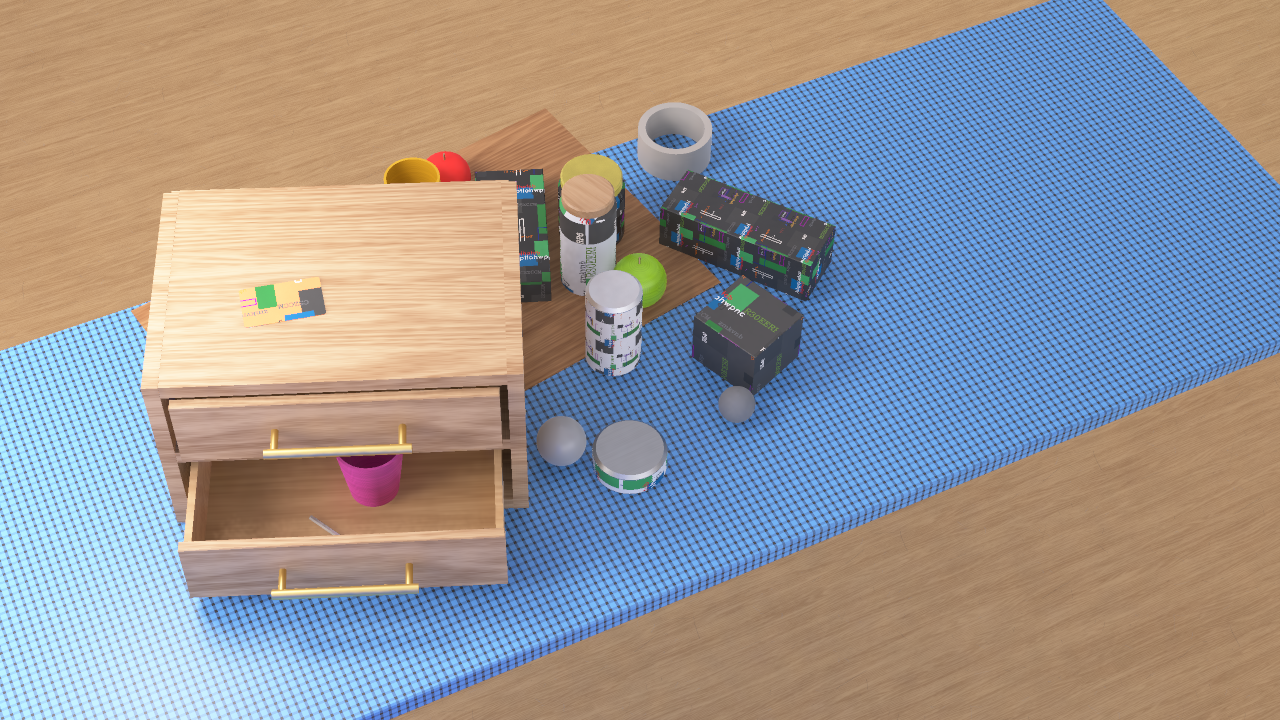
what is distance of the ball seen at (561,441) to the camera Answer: ~2.25 meters.
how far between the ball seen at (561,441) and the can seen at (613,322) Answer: ~0.15 meters.
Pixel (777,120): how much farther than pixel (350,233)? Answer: ~0.47 meters.
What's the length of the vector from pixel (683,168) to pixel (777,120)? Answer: ~0.17 meters.
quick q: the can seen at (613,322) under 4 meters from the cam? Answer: Yes.
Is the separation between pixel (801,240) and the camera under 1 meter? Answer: No.
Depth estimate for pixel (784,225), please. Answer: ~2.44 meters.
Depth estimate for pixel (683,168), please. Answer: ~2.57 meters.
